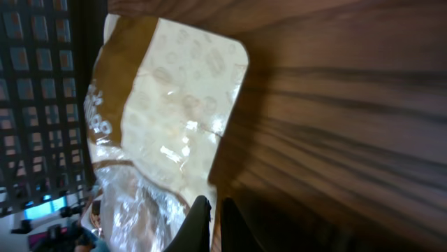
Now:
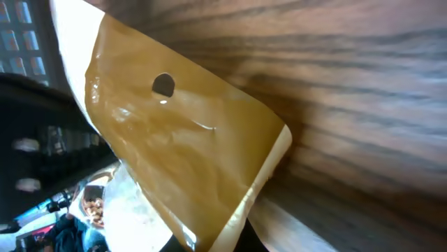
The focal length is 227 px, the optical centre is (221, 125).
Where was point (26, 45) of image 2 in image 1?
[60, 67]
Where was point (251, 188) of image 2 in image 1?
moved
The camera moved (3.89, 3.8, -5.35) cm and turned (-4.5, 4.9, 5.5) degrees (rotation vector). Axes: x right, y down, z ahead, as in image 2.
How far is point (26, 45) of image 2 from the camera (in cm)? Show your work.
In image 1: (60, 67)
Lens distortion: small
Corrected for the turn = (60, 67) rotated by (4.5, -4.9, -5.5) degrees = (18, 61)
Disparity in y = 61 − 45 = 16 px
Pixels from centre = 61 − 125 = -64 px
Depth = (focal length × move down − pixels from centre × move ahead) / disparity = (227 × 3.8 − (-64) × (-5.35)) / 16 = (862.6 − 342.4) / 16 = 520.2 / 16 = 32.5 cm
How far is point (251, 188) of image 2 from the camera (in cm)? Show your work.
In image 1: it moved, so can't triangulate
Estimated depth ≈ 7.9 cm
